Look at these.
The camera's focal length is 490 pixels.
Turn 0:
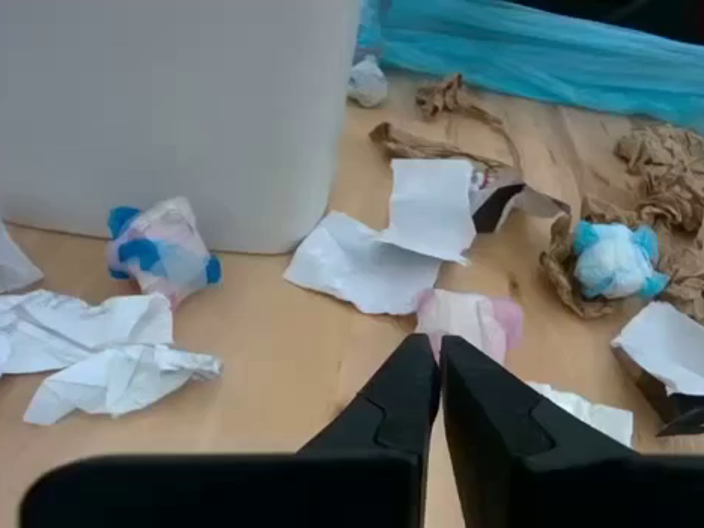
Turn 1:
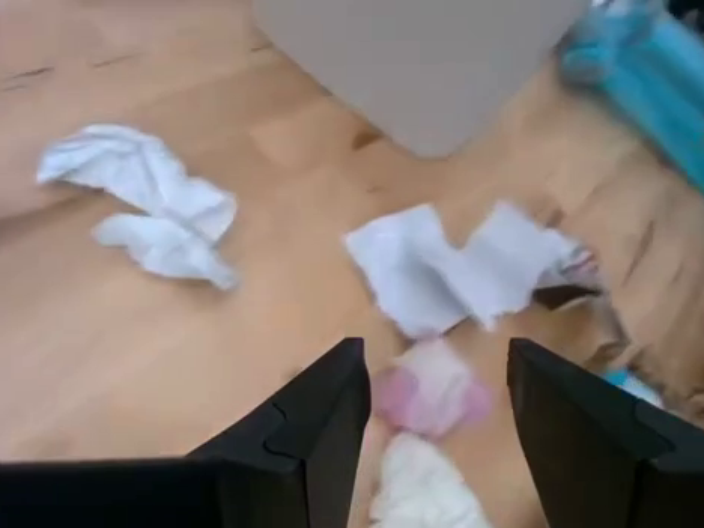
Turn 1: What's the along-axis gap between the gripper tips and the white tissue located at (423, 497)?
~8.3 cm.

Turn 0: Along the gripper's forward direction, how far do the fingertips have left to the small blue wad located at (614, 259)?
~17.4 cm.

